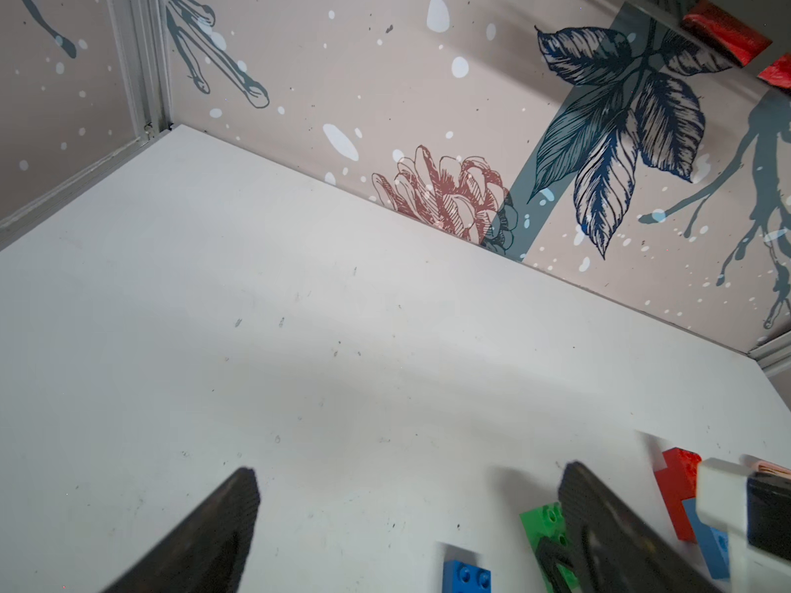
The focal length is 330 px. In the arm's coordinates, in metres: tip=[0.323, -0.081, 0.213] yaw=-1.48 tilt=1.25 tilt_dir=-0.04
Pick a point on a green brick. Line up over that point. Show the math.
Green brick: at (544, 522)
Going straight down, the gripper lands at: (299, 567)
Offset right in the picture ≈ 0.168 m
Offset up in the picture ≈ 0.025 m
Picture right, in the arm's axes = (cos(yaw), sin(yaw)) = (cos(-1.48), sin(-1.48)) = (0.091, -0.996)
Picture up, in the arm's axes = (-sin(yaw), cos(yaw)) = (0.996, 0.091)
Move = offset right * picture right + offset up * picture up = 0.168 * (0.091, -0.996) + 0.025 * (0.996, 0.091) = (0.040, -0.165) m
Target = tip + move = (0.323, -0.081) + (0.040, -0.165) = (0.363, -0.246) m
Length of the move = sqrt(0.040^2 + (-0.165)^2) = 0.170 m
Lined up before moving (within 0.02 m)? 0.170 >= 0.02, so no
